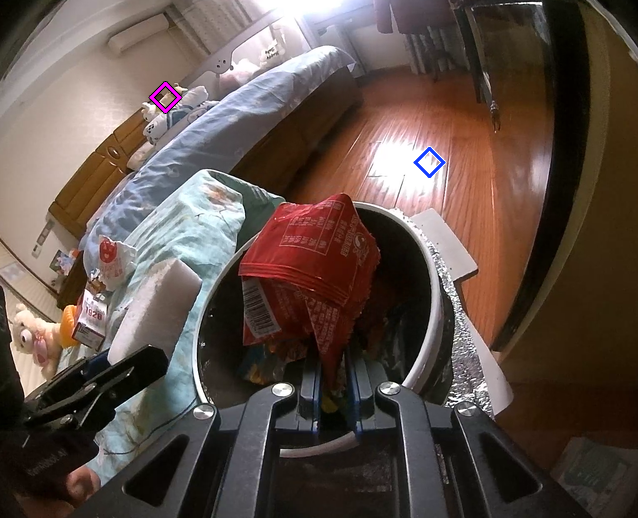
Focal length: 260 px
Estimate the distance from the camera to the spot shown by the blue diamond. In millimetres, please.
903 millimeters
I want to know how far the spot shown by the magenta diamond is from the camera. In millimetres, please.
1428 millimeters
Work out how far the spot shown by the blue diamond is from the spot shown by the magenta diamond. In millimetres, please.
1929 millimeters
